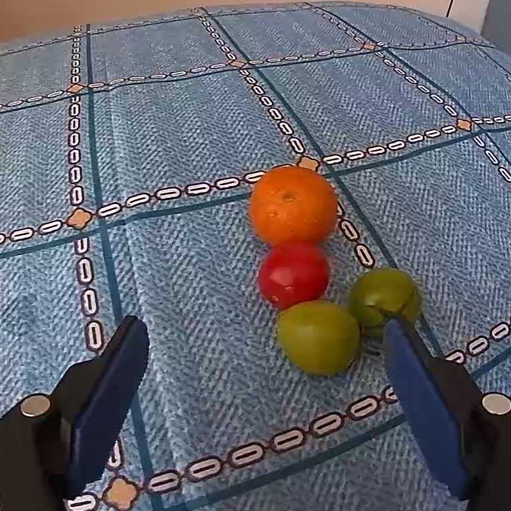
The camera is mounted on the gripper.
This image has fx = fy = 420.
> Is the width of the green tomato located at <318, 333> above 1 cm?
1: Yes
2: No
1: Yes
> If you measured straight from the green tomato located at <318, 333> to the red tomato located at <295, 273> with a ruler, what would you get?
2.7 cm.
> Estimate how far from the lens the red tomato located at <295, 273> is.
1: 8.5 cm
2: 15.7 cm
2: 15.7 cm
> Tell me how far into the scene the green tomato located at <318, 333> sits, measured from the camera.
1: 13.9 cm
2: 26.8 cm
1: 13.9 cm
